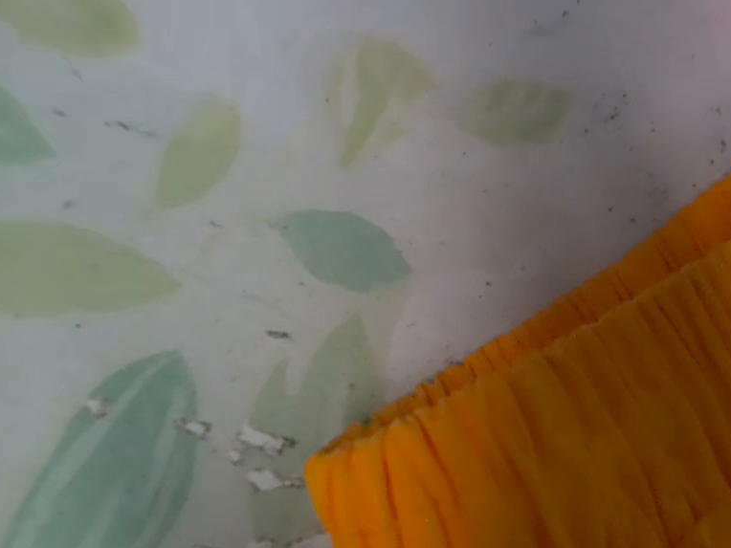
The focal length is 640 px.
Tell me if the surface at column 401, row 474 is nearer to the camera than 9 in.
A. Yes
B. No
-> A.
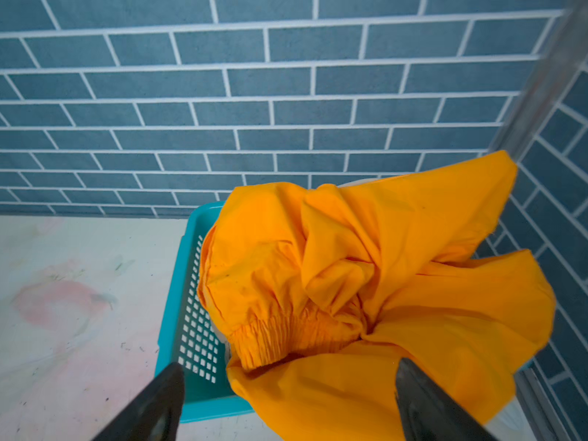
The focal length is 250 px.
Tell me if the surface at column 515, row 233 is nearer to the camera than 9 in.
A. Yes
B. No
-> B.
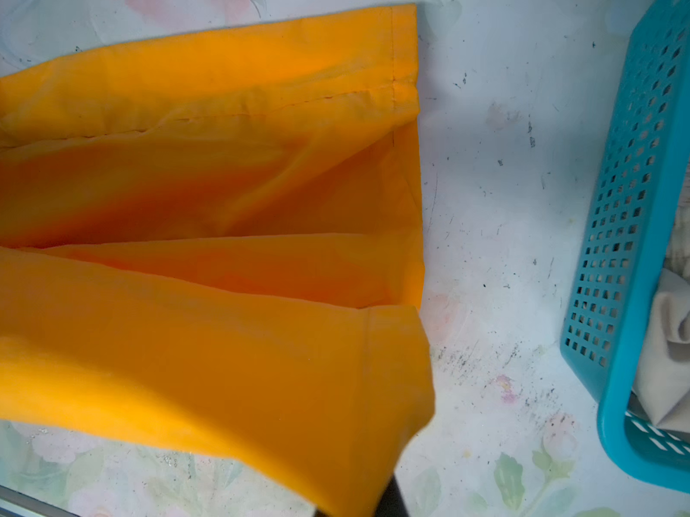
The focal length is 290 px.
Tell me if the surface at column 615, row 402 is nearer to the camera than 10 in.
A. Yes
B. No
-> A.
